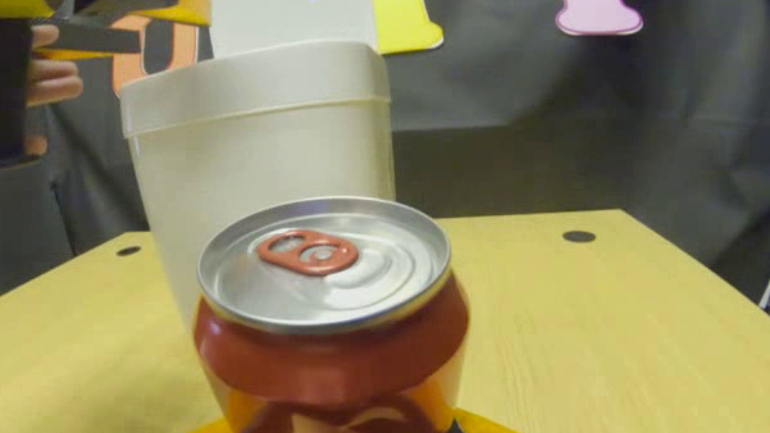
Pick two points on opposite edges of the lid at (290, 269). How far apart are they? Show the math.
True span ≈ 5.5 cm
Edge pixels: (198, 279), (448, 252)
Apparent span = √((448 - 198)² + (279 - 252)²) = 251 px
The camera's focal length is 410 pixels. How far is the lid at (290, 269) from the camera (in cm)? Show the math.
Distance from the camera = focal length × true span / apparent span = 410 × 5.5 / 251 = 9.0 cm
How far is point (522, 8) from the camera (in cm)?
56.3
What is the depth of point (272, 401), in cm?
7.6
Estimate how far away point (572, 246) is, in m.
0.540
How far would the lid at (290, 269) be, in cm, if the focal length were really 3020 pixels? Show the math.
Distance from the camera = focal length × true span / apparent span = 3020 × 5.5 / 251 = 66.2 cm
